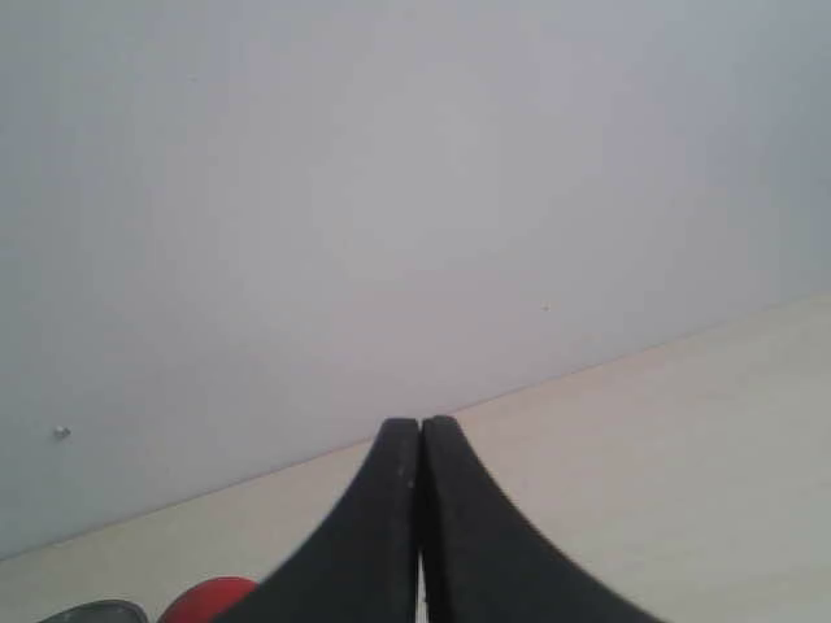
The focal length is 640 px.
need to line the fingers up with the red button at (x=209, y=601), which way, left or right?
My answer: left.
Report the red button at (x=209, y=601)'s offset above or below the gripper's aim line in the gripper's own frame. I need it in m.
Offset is 0.256 metres down.
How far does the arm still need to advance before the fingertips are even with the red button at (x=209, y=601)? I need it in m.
About 0.215 metres along the axis.
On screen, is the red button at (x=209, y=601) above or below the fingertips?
The red button at (x=209, y=601) appears below the fingertips in the picture.
